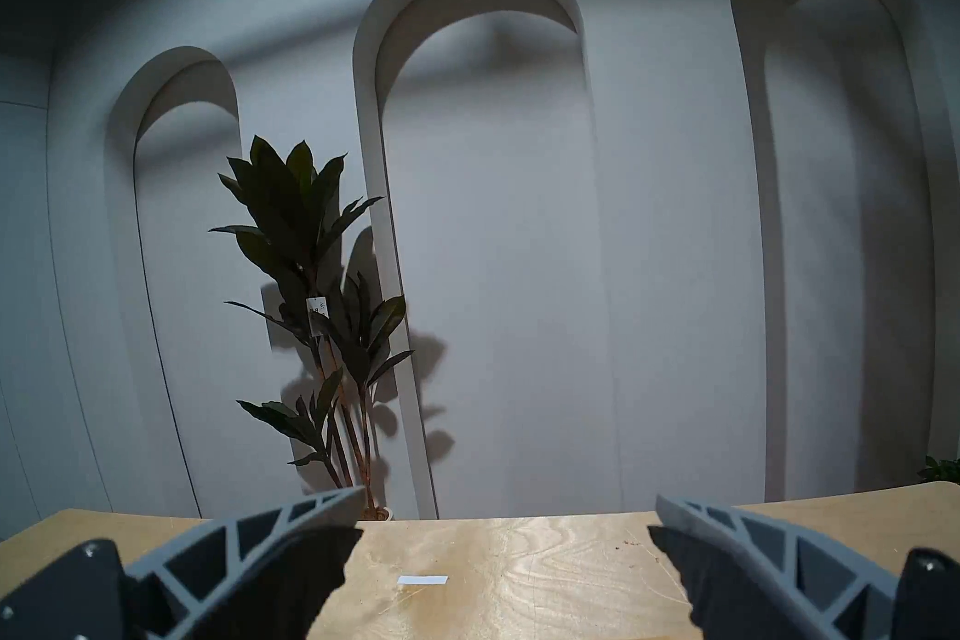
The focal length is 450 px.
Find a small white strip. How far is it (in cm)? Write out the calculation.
Position in the image: (423, 581)
Edge pixels: (397, 579), (447, 579)
Size in pixels = 447 − 397 = 50 px
Real size ≈ 4.4 cm
Depth = focal length × real size ÷ size in pixels = 450 × 4.4 ÷ 50 = 39.6 cm
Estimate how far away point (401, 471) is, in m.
1.755
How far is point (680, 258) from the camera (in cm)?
142.4
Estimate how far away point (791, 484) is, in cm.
168.2
